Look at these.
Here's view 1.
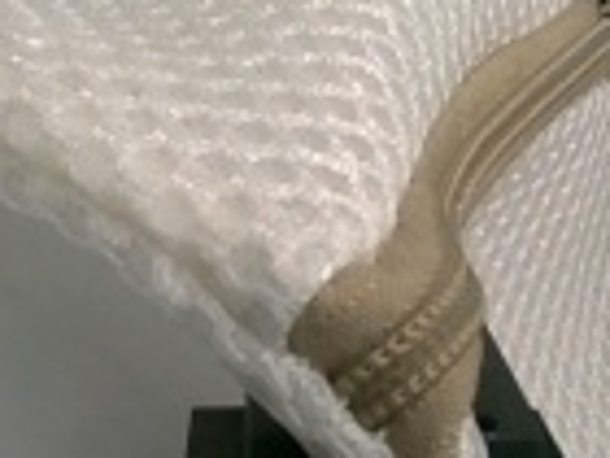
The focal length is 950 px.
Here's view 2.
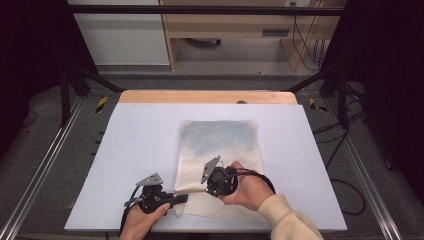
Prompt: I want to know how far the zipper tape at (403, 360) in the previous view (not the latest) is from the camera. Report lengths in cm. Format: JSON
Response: {"value_cm": 7.3}

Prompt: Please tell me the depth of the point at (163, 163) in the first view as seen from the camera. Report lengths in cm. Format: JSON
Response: {"value_cm": 7.9}

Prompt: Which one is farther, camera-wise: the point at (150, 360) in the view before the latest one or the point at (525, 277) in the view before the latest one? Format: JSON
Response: {"value": "point at (525, 277) in the view before the latest one"}

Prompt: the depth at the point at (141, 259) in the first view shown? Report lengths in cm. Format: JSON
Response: {"value_cm": 7.8}

